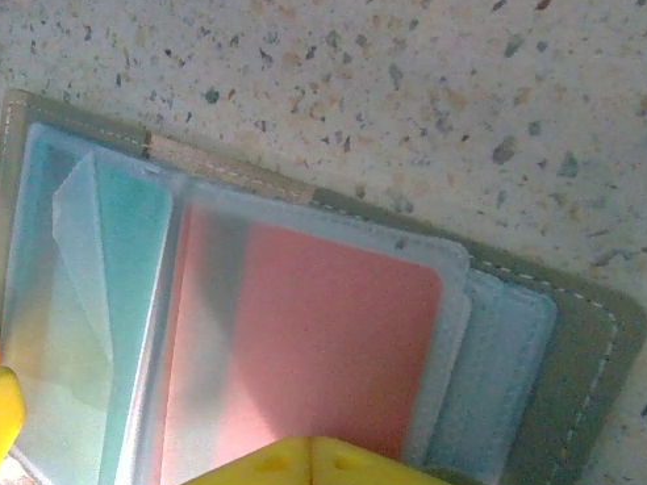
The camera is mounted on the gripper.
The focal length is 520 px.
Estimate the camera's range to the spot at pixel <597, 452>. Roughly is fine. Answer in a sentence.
The camera sees the spot at pixel <597, 452> at a depth of 0.08 m.
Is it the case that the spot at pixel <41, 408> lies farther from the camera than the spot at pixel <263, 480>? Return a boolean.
True
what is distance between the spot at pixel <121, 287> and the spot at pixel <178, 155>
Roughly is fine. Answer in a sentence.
Going straight from the spot at pixel <121, 287> to the spot at pixel <178, 155> covers 0.03 m.
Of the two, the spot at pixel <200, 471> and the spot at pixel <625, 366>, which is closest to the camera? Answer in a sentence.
When the spot at pixel <200, 471> and the spot at pixel <625, 366> are compared by distance to the camera, the closer is the spot at pixel <625, 366>.
